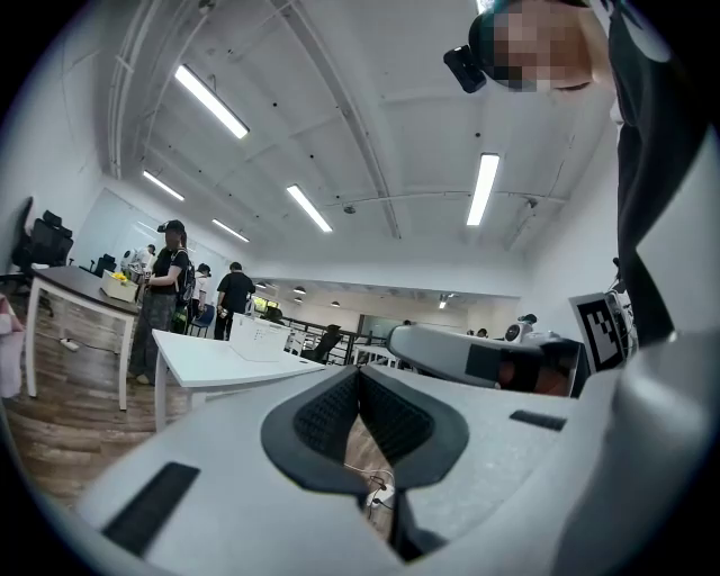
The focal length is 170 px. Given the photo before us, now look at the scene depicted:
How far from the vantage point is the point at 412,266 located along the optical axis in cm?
373.3

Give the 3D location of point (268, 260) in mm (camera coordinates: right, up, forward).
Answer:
(-3246, 881, 5653)

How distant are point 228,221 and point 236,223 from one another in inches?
12.19

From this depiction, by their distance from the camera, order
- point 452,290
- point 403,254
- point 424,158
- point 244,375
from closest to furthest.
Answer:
point 244,375
point 424,158
point 452,290
point 403,254

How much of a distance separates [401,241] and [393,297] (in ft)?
7.836

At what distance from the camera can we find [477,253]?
3239mm

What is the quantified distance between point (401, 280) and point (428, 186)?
79.21 inches

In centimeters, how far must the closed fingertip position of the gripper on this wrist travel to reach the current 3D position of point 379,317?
573.1

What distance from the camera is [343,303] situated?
590.3cm

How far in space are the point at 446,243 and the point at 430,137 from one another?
7.635 ft

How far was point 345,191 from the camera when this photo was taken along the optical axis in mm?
3228

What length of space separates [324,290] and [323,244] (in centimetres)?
199.9

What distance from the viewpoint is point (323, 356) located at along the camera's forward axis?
281.3cm

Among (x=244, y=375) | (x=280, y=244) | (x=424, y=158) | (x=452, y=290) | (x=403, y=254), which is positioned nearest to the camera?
(x=244, y=375)

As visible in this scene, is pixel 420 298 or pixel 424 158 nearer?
pixel 424 158

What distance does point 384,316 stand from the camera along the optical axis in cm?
569.1

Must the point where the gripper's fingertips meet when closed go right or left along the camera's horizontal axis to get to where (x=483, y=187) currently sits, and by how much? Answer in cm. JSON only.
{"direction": "right", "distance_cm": 146.4}

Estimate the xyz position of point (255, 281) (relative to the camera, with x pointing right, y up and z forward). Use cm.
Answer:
(-408.2, 12.1, 615.3)

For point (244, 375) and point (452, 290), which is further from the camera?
point (452, 290)

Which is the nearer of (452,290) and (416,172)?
(416,172)

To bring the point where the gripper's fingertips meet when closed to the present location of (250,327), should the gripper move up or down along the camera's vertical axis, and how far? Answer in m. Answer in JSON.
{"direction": "down", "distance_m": 0.178}

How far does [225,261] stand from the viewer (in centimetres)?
500.2

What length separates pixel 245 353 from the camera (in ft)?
2.585

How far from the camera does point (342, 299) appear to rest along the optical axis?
5946 mm

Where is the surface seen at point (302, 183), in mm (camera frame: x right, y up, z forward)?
(-1197, 2147, 3193)

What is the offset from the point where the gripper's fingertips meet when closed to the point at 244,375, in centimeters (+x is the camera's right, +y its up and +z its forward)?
(-49.6, -33.5, 48.7)

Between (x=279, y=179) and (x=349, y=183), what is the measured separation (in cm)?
157.1
